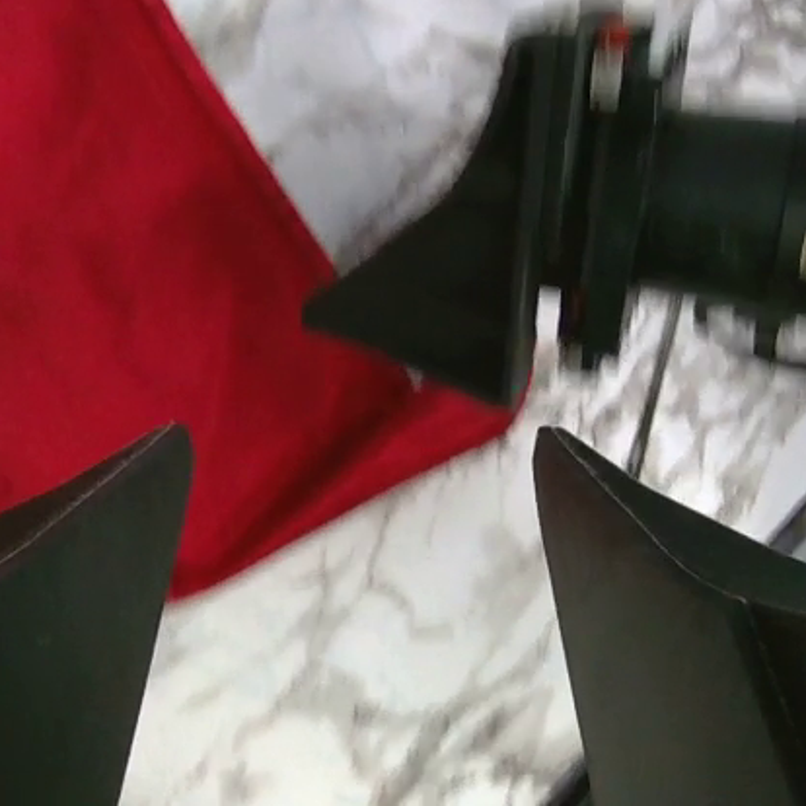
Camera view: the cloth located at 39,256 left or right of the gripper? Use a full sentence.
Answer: Aligning the TCP with the cloth located at 39,256 requires a shift to the left.
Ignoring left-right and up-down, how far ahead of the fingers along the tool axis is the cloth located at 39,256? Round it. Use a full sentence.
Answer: The gripper's remaining advance to be level with the cloth located at 39,256 is 11 centimeters.
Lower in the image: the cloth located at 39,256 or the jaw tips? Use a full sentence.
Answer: In the image, the jaw tips appear lower than the cloth located at 39,256.
